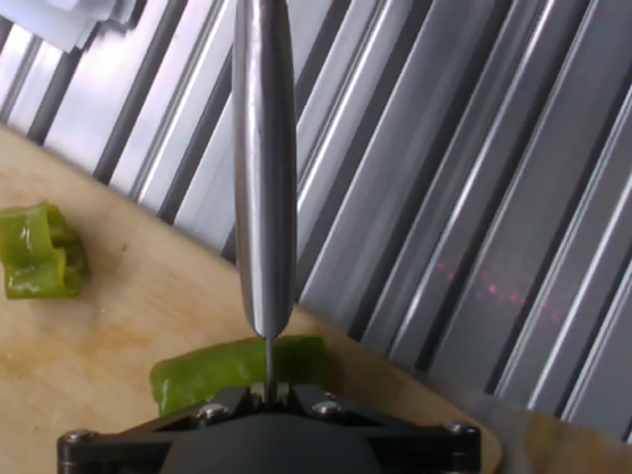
In this image, the depth of the surface at (375, 58) is roughly 0.32 metres.
The distance of the surface at (208, 339) from the surface at (123, 146) is about 0.11 metres.
In camera coordinates, the surface at (574, 220) has a depth of 0.33 metres.
